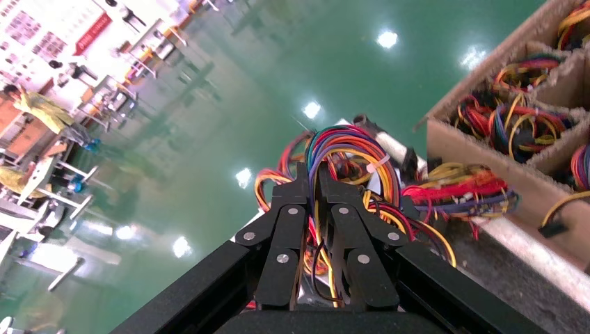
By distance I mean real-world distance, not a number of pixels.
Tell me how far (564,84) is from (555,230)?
0.777ft

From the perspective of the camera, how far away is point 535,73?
1.455 ft

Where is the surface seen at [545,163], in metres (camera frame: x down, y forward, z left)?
(-0.009, 0.349, -0.290)

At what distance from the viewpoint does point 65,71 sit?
4912 millimetres

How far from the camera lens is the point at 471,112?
0.442 m

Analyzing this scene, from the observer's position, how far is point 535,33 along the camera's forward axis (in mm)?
474

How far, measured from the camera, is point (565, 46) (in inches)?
19.19

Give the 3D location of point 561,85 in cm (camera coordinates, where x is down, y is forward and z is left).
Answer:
(-12.0, 42.1, -37.4)

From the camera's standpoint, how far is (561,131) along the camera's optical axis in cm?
37.1

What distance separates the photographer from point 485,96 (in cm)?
45.7

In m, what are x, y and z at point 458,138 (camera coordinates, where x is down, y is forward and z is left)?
(-0.043, 0.394, -0.213)

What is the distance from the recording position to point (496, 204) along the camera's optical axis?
0.328 metres

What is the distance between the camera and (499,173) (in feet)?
1.155

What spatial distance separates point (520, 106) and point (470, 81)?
4.03 inches
